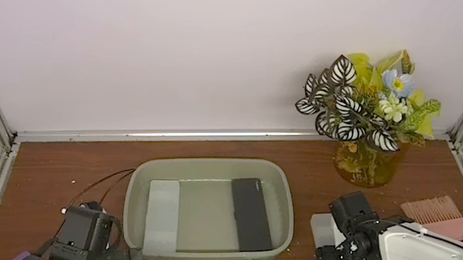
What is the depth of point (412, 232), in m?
0.654
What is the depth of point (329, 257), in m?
0.887
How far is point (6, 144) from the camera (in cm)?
125.7
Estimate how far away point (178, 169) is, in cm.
109.0
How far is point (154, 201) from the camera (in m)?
1.090
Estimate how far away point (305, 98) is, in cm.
99.9
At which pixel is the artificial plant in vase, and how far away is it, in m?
(372, 112), 0.931 m
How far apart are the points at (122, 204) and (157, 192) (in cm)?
10.2
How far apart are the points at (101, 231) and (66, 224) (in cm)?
4.6
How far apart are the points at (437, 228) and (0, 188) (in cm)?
101.9
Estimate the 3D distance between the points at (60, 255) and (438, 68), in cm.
92.8
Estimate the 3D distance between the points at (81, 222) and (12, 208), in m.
0.572
